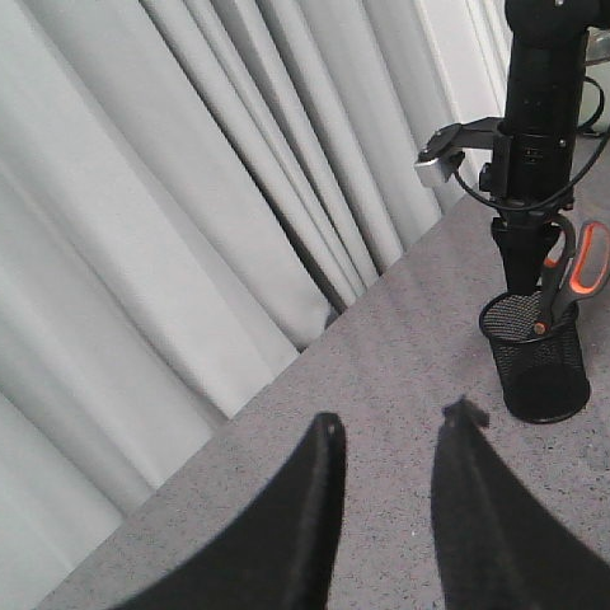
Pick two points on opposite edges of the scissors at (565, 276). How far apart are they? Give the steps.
Physical size ≈ 5.8 cm
Endpoints: (541, 272), (605, 284)
Size in pixels = √((605 − 541)² + (284 − 272)²) = 65 px
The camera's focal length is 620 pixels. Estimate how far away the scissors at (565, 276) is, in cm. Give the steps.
Depth = focal length × physical size / size in pixels = 620 × 5.8 / 65 = 55.3 cm
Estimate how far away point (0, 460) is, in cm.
58.7
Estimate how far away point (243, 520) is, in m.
0.076
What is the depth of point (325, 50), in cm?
90.2
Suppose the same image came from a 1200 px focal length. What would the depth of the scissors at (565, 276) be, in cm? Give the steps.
Depth = focal length × physical size / size in pixels = 1200 × 5.8 / 65 = 107.1 cm
